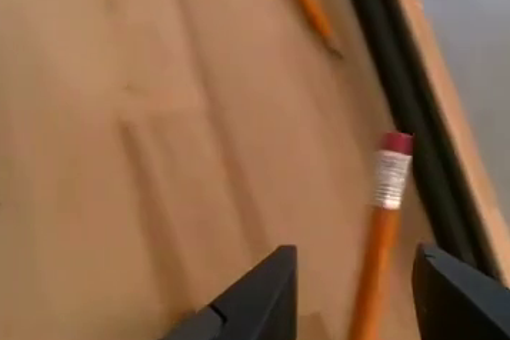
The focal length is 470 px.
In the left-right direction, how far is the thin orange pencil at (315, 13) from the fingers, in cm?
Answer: Left 1.4 cm.
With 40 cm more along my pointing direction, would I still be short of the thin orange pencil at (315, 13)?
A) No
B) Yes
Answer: A) No
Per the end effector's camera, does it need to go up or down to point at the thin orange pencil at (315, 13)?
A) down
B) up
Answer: B) up
